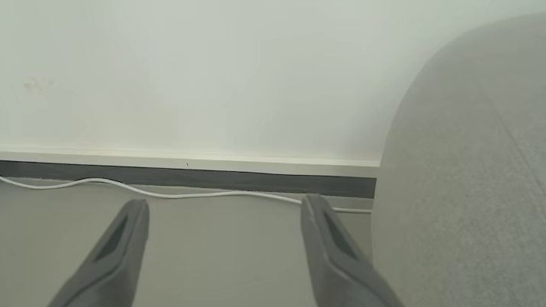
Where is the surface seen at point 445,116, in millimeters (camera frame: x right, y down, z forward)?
(118, -26, 283)

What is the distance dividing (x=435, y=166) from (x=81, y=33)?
531mm

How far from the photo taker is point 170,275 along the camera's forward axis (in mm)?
557

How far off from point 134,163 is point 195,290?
11.36 inches

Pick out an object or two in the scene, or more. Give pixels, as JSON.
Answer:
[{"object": "thin white cable", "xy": [189, 195]}]

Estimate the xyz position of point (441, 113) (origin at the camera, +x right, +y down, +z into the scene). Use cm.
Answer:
(11.9, -2.9, 29.1)

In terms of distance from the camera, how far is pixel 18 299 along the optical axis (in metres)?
0.521

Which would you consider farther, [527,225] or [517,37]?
[517,37]

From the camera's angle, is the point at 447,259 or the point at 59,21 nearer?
the point at 447,259

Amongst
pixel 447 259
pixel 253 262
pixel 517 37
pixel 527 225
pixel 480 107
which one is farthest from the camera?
pixel 253 262

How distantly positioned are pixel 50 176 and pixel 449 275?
0.788 meters

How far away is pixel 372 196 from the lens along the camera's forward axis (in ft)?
2.228

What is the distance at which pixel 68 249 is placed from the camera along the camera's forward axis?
1.966ft

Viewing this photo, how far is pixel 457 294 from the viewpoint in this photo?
200mm

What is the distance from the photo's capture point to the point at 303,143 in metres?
0.643

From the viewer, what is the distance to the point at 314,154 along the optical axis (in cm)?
65.5

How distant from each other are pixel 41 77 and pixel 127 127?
0.552ft

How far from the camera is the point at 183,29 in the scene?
0.537 m
